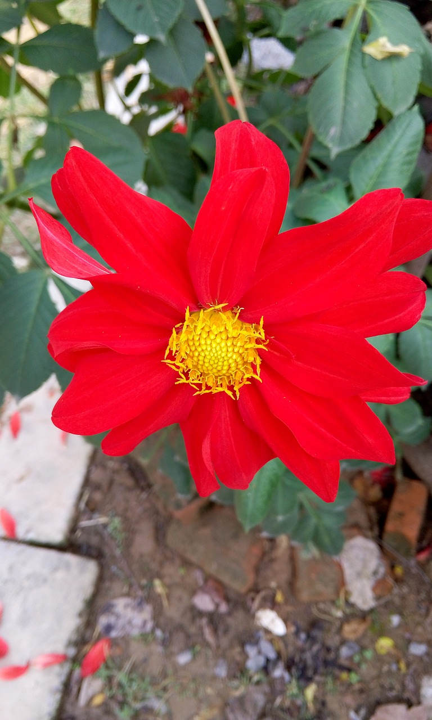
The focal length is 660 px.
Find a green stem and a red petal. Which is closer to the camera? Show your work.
Green stem: pixel (12, 120), depth ≈ 31.4 cm
Red petal: pixel (323, 261), depth ≈ 20.4 cm
Depths: 20.4 < 31.4
Closer: red petal
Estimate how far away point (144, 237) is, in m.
0.20
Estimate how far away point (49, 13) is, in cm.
37.5
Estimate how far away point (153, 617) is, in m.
0.46
